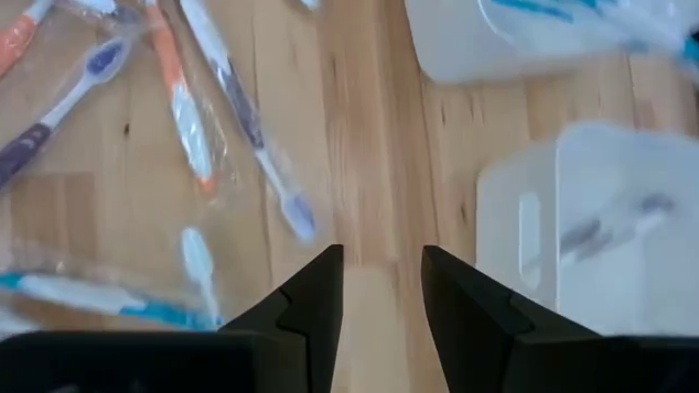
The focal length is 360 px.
point (484,58) or point (505,294) farther away: Point (484,58)
camera range to point (159,18): 21.7 cm
point (54,313) to point (237,168) dist: 12.3 cm
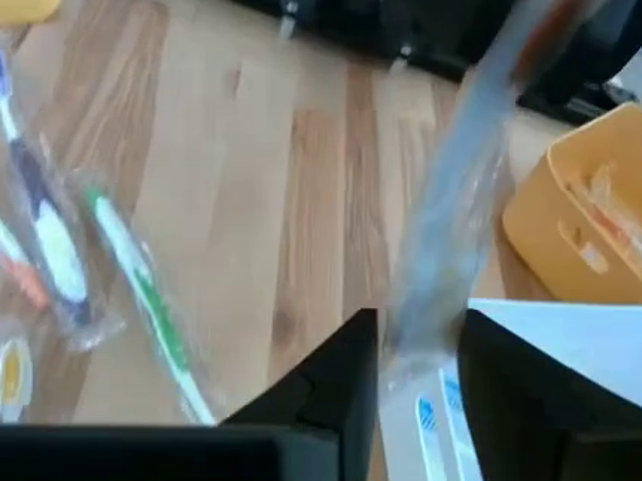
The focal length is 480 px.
point (365,125) or point (170,231) farther away: Point (365,125)
camera range to point (556,469): 5.7 cm
point (514,314) to point (599,265) dist: 11.0 cm
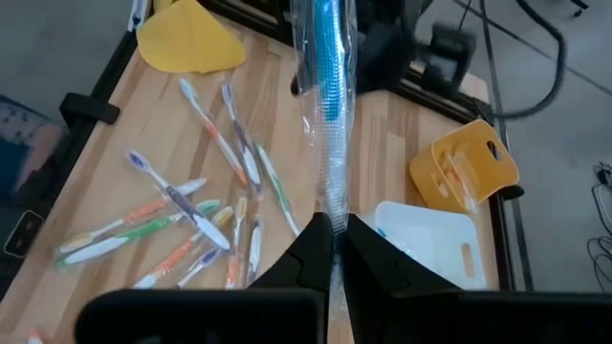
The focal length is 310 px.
point (82,27) or point (429,101) farther away: Point (82,27)
camera range to point (569,50): 336.5 cm
point (429,101) to point (262,264) dist: 50.8 cm
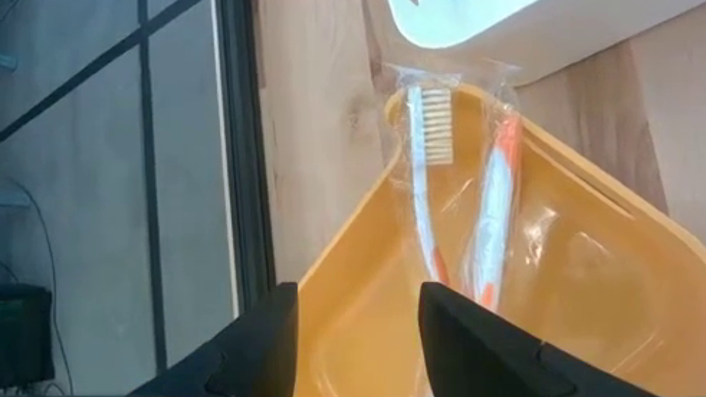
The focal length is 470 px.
point (42,242) or point (328,284) farther away: Point (42,242)
camera range to point (443,298): 9.5 cm
point (328,284) to point (42,242) dist: 274.6 cm
